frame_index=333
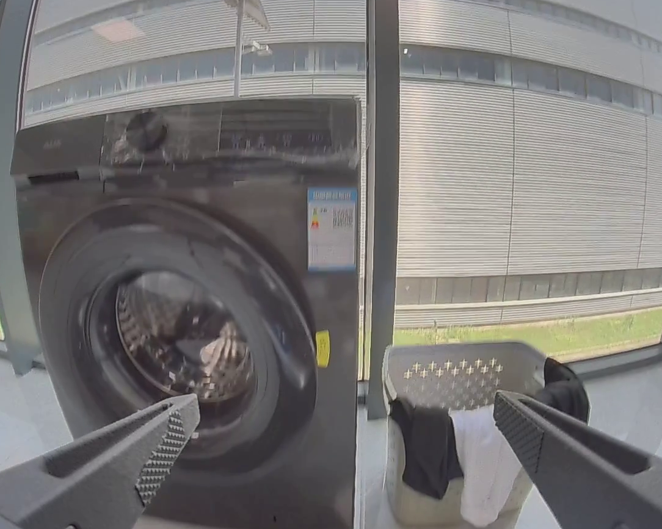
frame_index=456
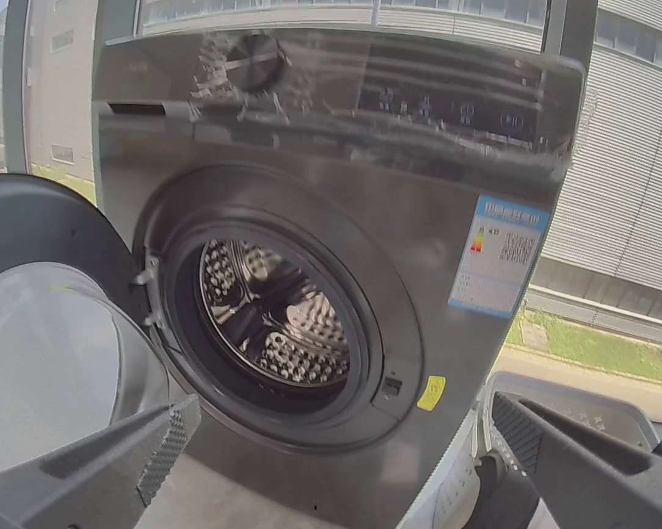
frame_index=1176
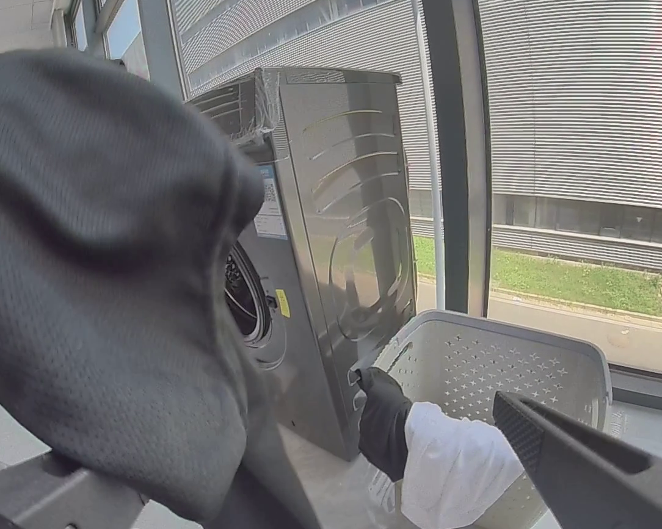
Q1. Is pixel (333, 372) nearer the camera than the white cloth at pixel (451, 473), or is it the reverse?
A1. white cloth at pixel (451, 473)

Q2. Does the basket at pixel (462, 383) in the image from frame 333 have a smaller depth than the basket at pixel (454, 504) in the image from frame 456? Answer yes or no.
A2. no

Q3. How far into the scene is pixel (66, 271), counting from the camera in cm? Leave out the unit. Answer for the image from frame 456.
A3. 29.7

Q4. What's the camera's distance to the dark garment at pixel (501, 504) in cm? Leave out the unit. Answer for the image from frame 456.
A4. 37.2

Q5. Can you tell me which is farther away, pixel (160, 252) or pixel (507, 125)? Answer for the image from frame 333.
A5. pixel (507, 125)

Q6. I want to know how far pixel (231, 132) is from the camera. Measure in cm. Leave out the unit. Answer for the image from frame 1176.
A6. 43.0

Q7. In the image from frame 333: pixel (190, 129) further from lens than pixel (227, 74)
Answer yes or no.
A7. no

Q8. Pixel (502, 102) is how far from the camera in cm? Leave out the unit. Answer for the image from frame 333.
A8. 88.5

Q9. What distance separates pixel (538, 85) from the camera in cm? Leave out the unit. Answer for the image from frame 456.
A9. 21.3

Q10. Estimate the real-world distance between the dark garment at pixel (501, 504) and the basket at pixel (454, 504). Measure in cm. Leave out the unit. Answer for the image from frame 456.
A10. 18.1

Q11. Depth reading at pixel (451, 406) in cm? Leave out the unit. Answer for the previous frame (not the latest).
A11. 36.8

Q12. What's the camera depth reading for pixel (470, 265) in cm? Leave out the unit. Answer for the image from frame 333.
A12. 100.7

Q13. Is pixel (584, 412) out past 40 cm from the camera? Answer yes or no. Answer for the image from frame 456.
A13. yes

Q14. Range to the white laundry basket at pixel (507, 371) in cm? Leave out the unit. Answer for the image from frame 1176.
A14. 60.6

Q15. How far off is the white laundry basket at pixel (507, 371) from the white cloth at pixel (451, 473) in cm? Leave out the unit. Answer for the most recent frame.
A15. 29.1

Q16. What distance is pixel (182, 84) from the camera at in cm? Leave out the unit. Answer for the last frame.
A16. 150.9

